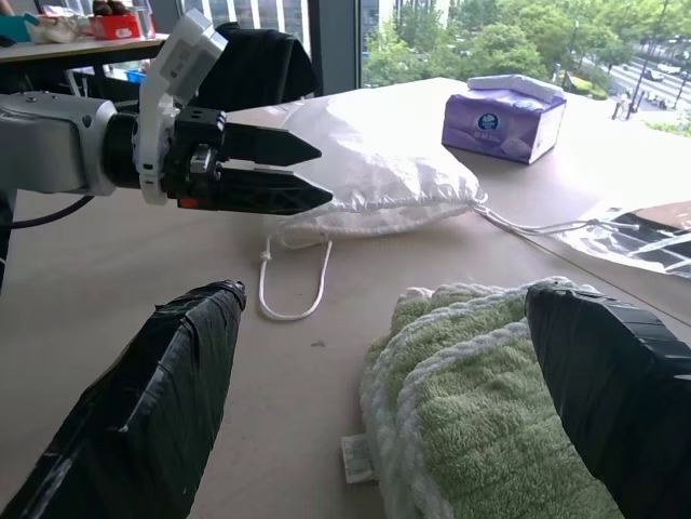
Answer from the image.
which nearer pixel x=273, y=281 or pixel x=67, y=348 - Pixel x=67, y=348
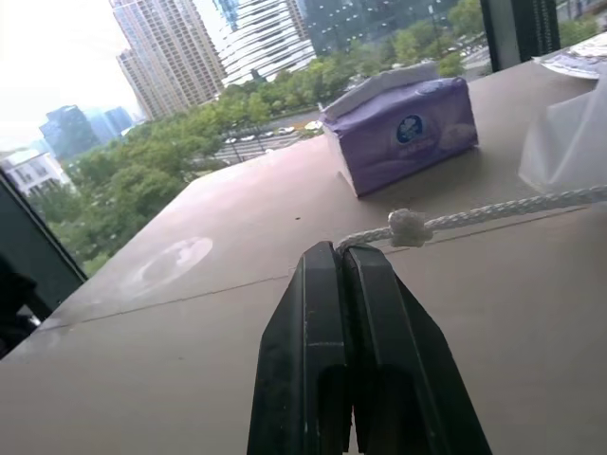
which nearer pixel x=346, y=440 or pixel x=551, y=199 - Pixel x=346, y=440
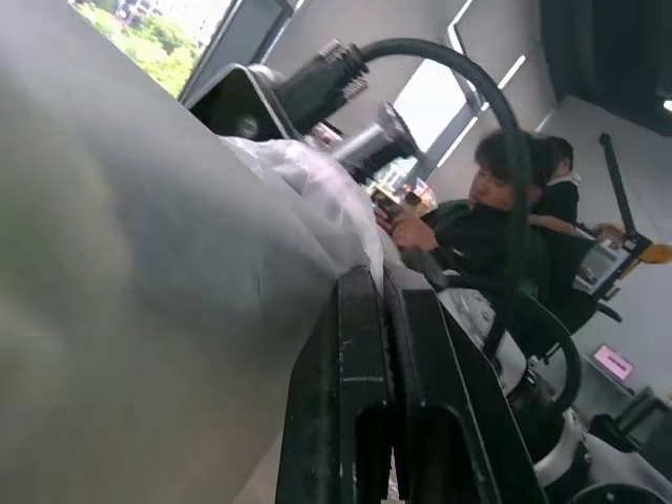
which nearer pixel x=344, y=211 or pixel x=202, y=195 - Pixel x=202, y=195
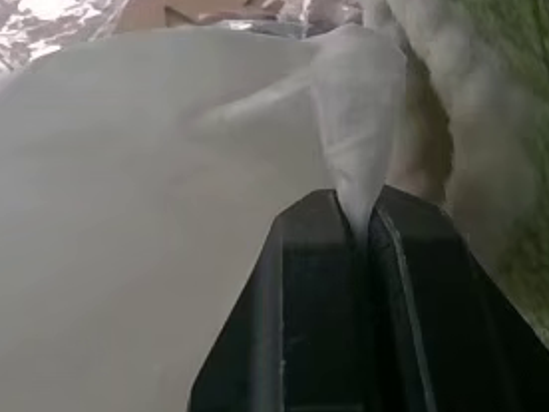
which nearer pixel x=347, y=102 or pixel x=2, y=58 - Pixel x=347, y=102
